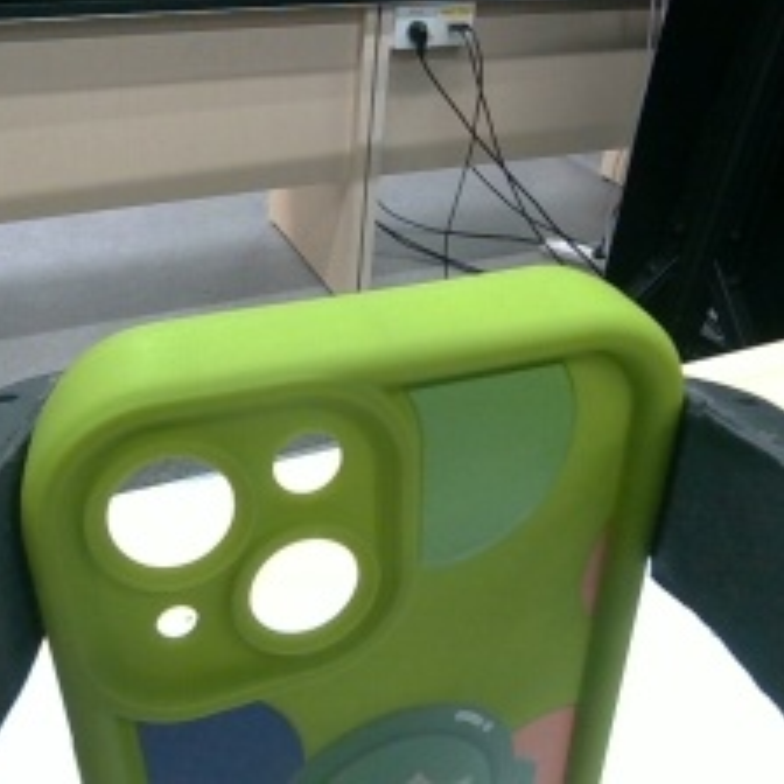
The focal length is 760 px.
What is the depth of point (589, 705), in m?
0.10
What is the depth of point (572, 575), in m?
0.09
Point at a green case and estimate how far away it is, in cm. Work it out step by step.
Pixel: (348, 624)
Edge pixels: (26, 526), (652, 526)
Span in the image = 652 - 26 = 626 px
Real span ≈ 7.2 cm
Distance = focal length * real span / span in the image = 760 * 7.2 / 626 = 8.7 cm
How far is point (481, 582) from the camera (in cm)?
9.0
